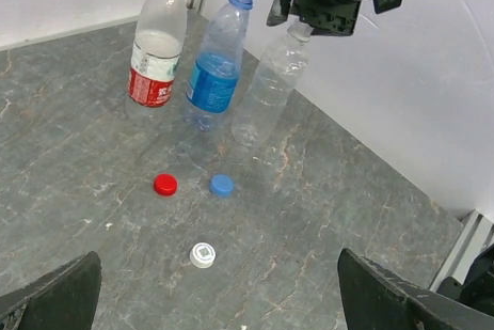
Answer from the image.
end effector approach offset of the red cap at <164, 184>:
30.6 cm.
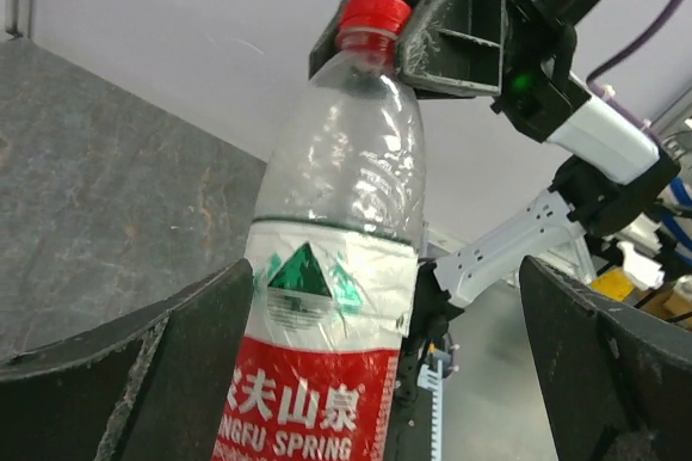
end effector approach offset of the red cap:
9.8 cm.
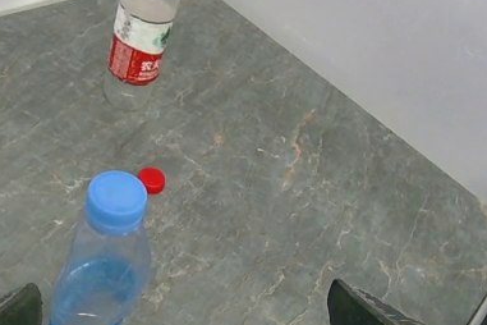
end effector approach offset of the red cap:
33.1 cm.
